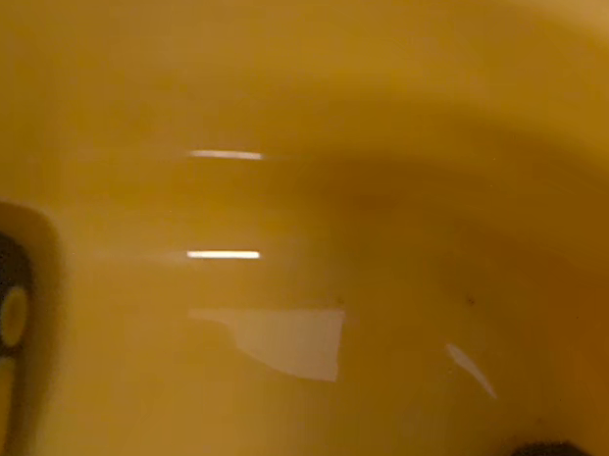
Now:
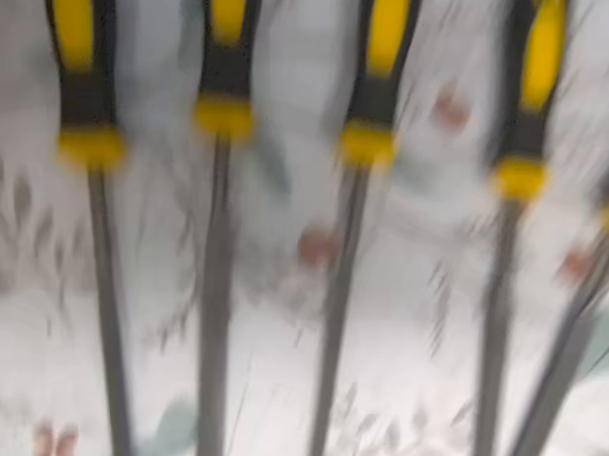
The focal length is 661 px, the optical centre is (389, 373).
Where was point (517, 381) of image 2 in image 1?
out of view
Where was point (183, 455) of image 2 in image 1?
out of view
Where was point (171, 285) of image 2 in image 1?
out of view
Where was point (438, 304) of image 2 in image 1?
out of view
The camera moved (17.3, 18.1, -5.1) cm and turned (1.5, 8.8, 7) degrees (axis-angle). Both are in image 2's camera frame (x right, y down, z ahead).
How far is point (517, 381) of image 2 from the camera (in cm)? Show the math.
In image 1: out of view, so can't triangulate
Depth by eye ≈ 20.0 cm
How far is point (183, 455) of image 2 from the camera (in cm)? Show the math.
In image 1: out of view, so can't triangulate
Depth by eye ≈ 18.6 cm
